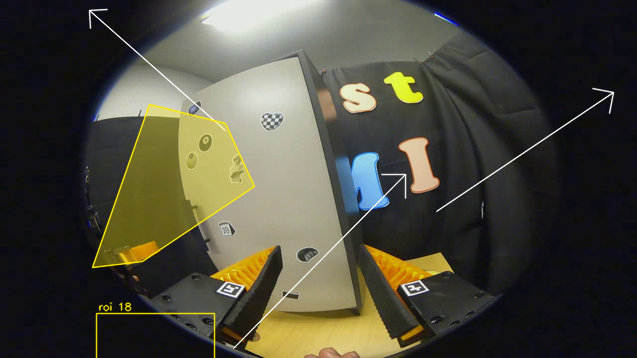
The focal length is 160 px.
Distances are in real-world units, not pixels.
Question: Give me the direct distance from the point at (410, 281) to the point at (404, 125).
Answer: 33.4 in

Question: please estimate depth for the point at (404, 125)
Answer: 27.7 in

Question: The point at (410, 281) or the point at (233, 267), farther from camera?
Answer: the point at (233, 267)

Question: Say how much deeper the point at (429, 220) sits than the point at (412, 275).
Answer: 22.9 in

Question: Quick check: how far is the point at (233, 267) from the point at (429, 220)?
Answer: 33.9 in

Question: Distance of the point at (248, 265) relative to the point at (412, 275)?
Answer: 4.8 in

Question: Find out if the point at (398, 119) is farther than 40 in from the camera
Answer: no

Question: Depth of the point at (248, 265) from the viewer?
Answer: 4.0 in

